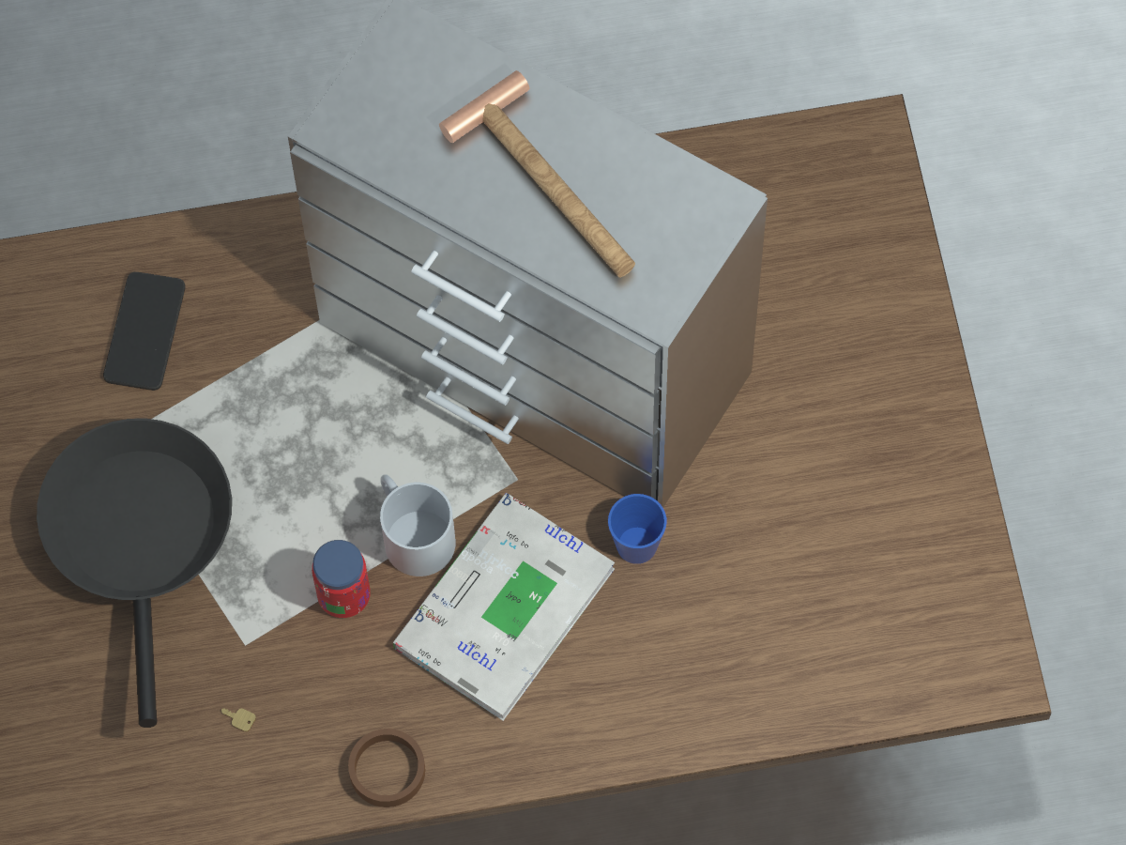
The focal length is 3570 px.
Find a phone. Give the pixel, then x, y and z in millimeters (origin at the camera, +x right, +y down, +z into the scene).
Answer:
[144, 330], at (-529, -116, 4511)

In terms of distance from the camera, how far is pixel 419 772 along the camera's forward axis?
4.262 metres

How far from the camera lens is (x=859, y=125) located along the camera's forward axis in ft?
15.169

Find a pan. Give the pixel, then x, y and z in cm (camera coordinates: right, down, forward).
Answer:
(135,521), at (-52.8, 12.2, 441.4)

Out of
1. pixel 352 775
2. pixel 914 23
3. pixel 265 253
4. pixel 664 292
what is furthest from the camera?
pixel 914 23

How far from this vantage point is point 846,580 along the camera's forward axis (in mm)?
4377

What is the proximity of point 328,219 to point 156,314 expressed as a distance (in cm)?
41.9

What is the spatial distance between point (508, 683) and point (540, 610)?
102 millimetres

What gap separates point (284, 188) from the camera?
5.373 meters

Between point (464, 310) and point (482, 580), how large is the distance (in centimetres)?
36.5

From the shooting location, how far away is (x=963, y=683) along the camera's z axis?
4324 millimetres

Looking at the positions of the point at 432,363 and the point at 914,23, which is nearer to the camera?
the point at 432,363

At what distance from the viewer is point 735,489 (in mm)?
4426

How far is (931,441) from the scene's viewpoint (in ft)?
14.594

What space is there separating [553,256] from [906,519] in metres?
0.660

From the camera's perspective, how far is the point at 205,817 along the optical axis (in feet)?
14.003

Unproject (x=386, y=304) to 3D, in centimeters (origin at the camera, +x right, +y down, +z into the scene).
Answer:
(-21.4, -14.3, 432.4)

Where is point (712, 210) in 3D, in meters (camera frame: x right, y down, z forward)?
(0.169, -0.239, 4.037)

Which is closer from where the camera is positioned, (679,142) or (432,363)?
(432,363)
